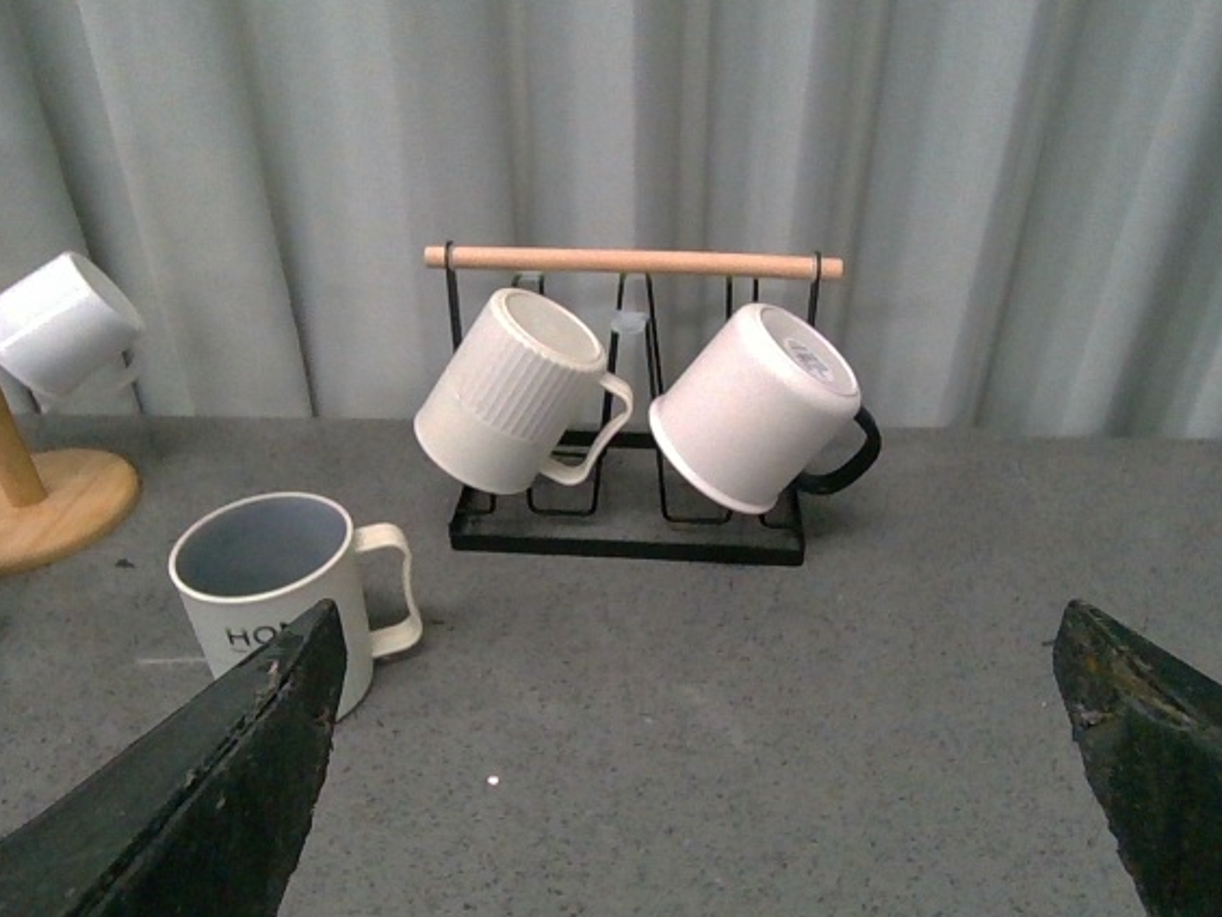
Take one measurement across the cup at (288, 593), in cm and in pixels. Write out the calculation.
Actual size ~ 13.2 cm
Edge pixels: (172, 555), (419, 637)
Size in the image = sqrt((419 - 172)**2 + (637 - 555)**2) = 260 px
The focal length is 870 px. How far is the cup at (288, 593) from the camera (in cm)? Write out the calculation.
Distance = focal length * actual size / size in the image = 870 * 13.2 / 260 = 44.2 cm
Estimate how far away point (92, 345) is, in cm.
52.3
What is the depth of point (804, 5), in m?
0.54
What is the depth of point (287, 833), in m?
0.08
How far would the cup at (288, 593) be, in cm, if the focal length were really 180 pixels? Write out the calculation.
Distance = focal length * actual size / size in the image = 180 * 13.2 / 260 = 9.1 cm
